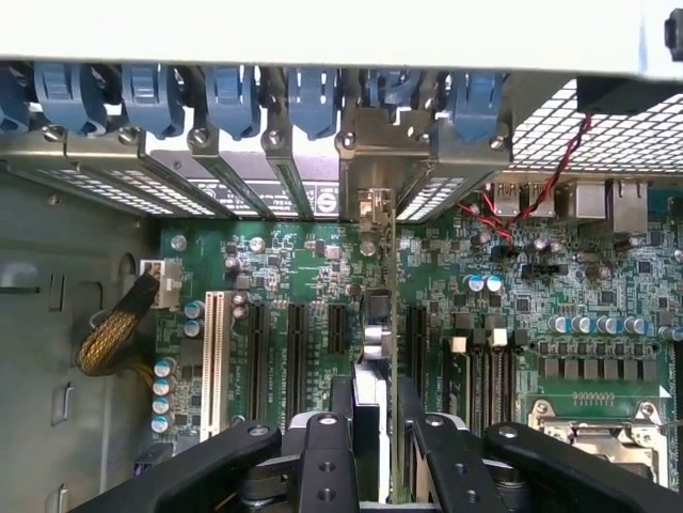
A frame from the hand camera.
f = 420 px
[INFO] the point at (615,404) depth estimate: 22 cm.
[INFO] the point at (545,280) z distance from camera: 22 cm.
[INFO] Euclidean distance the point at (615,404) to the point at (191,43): 25 cm.
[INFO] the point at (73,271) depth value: 16 cm.
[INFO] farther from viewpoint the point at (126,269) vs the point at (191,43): The point at (126,269).
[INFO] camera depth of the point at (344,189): 15 cm.
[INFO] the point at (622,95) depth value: 9 cm.
